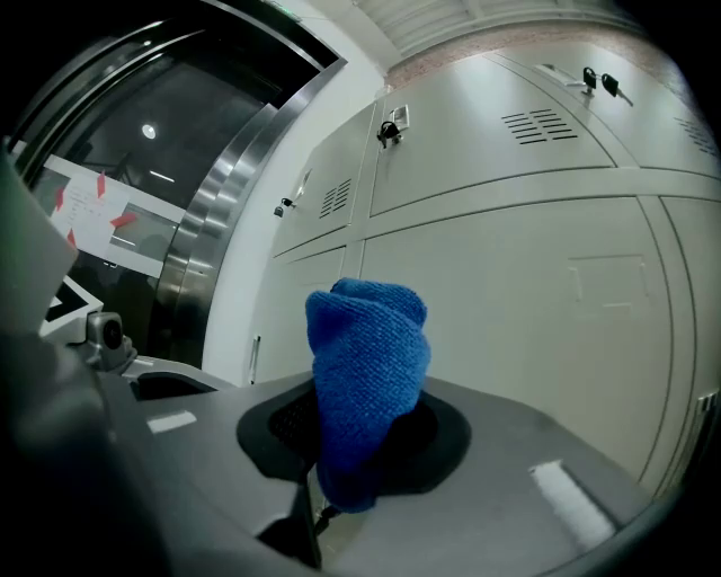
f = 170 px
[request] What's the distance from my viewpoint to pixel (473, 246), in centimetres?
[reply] 11.3
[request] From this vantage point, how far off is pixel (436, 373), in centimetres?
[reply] 10.7
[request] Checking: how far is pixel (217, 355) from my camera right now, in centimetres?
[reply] 32.1
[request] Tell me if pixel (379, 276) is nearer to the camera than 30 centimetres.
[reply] Yes
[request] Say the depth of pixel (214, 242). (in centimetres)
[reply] 32.0
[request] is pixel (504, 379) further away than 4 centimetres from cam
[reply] Yes
